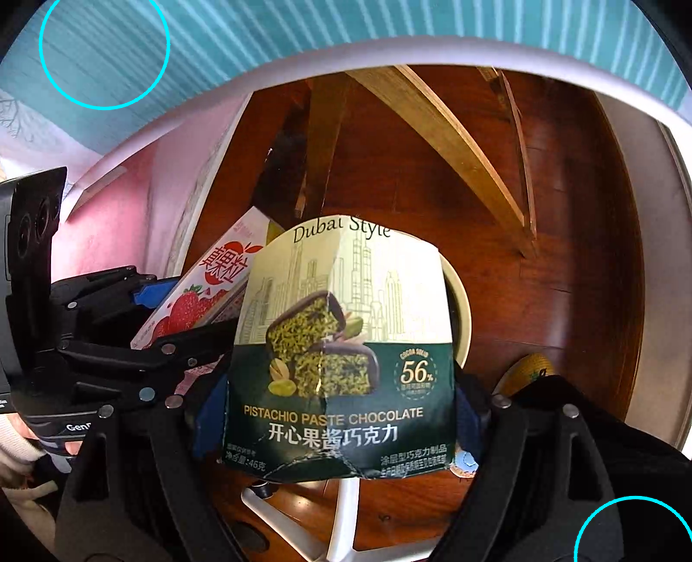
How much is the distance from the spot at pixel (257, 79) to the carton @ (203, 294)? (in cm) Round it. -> Somewhere around 11cm.
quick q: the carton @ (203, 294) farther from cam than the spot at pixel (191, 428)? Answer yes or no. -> yes
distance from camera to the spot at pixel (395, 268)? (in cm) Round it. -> It's about 10cm away.
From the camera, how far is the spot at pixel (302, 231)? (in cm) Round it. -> About 11cm from the camera.
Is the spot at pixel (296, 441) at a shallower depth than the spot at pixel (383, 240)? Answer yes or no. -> yes
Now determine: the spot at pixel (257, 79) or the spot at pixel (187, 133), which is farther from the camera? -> I'd go with the spot at pixel (187, 133).
